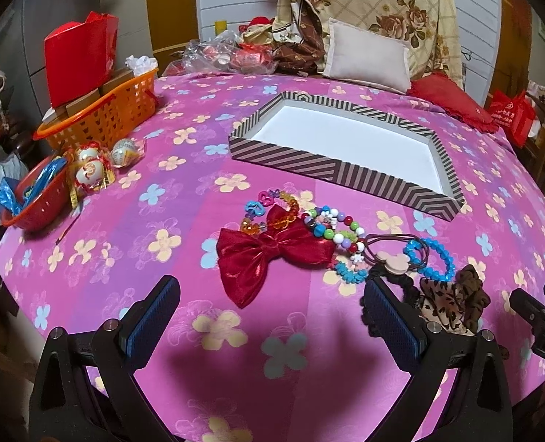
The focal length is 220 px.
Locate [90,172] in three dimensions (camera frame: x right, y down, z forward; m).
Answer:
(-0.280, -0.074, 0.255)

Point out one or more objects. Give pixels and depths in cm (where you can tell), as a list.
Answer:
- red bow (270, 255): 19.6 cm
- multicolour bead bracelet (329, 228)
- pink floral bedspread (128, 235): 22.3 cm

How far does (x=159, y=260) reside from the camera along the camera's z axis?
204 mm

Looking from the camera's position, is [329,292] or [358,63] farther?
[358,63]

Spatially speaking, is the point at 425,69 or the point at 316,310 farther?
the point at 425,69

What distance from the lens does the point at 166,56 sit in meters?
0.974

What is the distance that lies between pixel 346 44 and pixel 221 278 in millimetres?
1077

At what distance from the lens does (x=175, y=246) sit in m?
0.216

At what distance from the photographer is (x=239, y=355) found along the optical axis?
0.149 meters

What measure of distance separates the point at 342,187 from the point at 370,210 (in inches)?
1.84

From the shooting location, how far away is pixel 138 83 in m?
0.358

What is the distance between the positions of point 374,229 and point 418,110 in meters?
0.544

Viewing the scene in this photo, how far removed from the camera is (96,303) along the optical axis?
16.6cm

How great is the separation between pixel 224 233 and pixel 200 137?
236 millimetres

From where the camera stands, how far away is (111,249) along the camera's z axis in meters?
0.210

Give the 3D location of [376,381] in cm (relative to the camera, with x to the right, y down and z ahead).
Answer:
(8.3, 12.7, 13.0)

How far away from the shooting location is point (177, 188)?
0.274 metres
